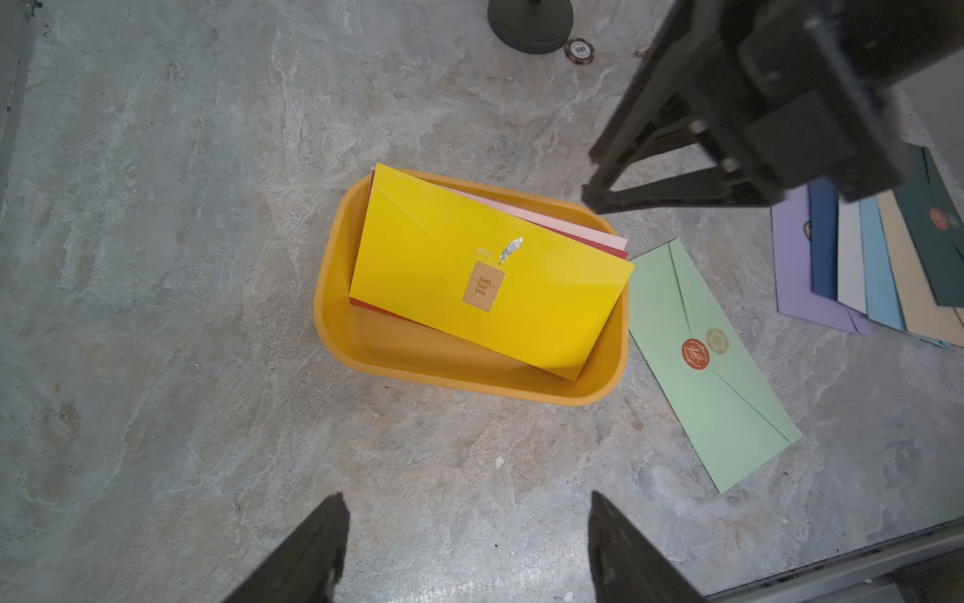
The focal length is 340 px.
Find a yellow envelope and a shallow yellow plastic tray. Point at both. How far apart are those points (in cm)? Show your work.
Yellow envelope: pixel (533, 308), depth ≈ 28.0 cm
Shallow yellow plastic tray: pixel (379, 344), depth ≈ 30.4 cm
Gap across the image ≈ 13.8 cm
Depth gap = 30.4 − 28.0 = 2.4 cm
Distance = √(gap across the image² + depth gap²) = √(13.8² + 2.4²) = 14.0 cm
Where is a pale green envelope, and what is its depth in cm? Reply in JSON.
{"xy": [724, 403], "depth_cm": 32.9}
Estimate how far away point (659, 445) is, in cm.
31.1
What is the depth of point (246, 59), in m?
0.36
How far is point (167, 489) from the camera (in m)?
0.26
